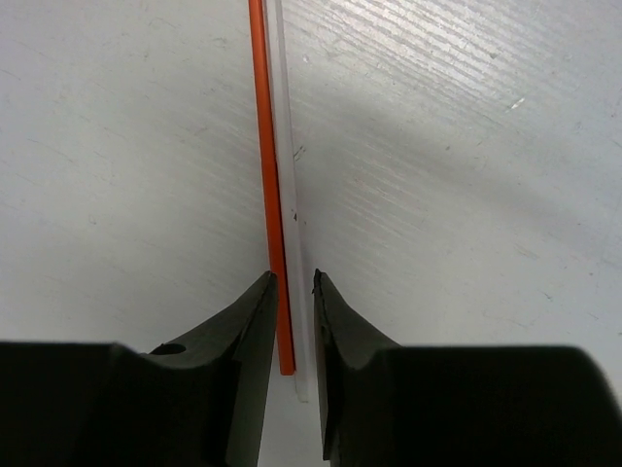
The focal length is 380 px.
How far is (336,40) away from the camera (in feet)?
0.449

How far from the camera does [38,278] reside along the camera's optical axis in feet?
0.600

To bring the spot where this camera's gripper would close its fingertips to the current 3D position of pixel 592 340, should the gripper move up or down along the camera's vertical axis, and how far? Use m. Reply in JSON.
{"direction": "down", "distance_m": 0.029}

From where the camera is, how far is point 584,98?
138 millimetres

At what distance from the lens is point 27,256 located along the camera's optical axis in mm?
179

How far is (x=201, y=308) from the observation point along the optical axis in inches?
7.15

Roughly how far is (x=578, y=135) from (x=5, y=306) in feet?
0.888

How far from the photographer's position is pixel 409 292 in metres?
0.171

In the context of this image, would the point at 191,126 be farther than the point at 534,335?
No

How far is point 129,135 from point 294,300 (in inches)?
3.91

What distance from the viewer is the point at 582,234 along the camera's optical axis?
0.155 m

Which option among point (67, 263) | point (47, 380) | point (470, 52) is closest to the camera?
point (47, 380)

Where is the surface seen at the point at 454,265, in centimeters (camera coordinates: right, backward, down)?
(6.2, -16.4, 1.1)

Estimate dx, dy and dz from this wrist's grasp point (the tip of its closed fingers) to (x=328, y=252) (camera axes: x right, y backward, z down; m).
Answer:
(0.014, -0.017, -0.011)

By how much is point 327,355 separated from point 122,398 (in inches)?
1.67

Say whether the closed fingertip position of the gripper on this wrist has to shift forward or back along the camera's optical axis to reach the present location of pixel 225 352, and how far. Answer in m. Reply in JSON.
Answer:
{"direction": "back", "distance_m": 0.076}

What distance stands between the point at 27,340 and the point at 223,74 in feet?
0.562

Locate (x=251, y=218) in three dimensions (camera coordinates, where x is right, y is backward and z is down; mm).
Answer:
(-26, -163, -9)

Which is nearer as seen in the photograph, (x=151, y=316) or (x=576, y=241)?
(x=576, y=241)

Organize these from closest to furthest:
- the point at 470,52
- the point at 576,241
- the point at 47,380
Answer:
the point at 47,380, the point at 470,52, the point at 576,241

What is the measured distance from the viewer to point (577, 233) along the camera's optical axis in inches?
6.12

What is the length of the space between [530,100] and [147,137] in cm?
14.9

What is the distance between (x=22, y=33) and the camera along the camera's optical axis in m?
0.144

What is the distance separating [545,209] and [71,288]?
21.7 centimetres

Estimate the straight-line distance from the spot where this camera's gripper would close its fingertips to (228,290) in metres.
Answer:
0.043

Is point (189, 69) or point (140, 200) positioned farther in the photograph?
point (140, 200)

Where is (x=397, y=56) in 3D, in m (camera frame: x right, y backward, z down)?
(0.031, -0.137, -0.066)
